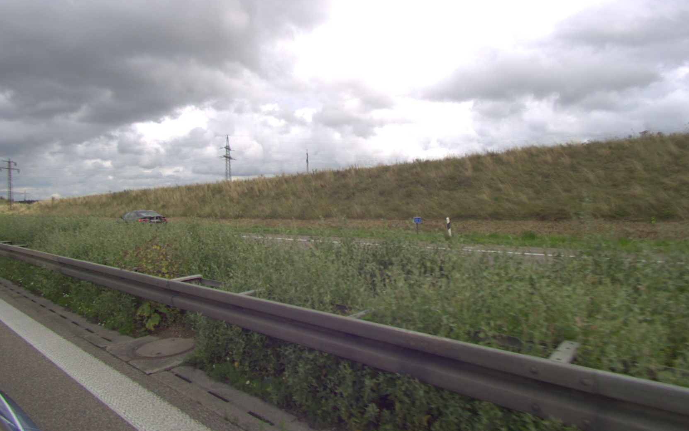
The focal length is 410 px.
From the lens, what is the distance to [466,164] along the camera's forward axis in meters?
28.5

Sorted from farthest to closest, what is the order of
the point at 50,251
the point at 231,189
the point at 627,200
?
the point at 231,189, the point at 627,200, the point at 50,251

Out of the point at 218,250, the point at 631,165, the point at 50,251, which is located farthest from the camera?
the point at 631,165

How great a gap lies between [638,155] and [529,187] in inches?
212

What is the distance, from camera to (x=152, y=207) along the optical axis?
5340 cm

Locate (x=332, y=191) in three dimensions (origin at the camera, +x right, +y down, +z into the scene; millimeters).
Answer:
(-983, -1914, 33434)

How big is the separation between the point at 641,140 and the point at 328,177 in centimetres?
2244

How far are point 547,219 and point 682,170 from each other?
6082mm

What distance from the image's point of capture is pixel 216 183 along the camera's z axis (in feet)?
167

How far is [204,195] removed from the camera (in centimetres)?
4732

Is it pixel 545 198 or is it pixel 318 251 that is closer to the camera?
pixel 318 251

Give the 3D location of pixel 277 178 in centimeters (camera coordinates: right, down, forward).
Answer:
(-692, -373, 4246)

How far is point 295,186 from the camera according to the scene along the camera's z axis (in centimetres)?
3792

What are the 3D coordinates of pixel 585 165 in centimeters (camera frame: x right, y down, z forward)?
(1309, -266, 2264)

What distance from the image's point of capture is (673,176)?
1922 centimetres

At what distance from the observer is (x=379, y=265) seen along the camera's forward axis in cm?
1026

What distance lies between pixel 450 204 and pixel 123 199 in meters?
57.8

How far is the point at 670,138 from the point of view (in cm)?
2163

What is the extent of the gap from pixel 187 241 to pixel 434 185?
2237cm

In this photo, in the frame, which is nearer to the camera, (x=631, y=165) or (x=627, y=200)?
(x=627, y=200)

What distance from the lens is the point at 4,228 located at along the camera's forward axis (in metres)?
13.9

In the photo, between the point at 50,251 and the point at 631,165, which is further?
the point at 631,165

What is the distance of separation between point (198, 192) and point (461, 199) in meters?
36.2
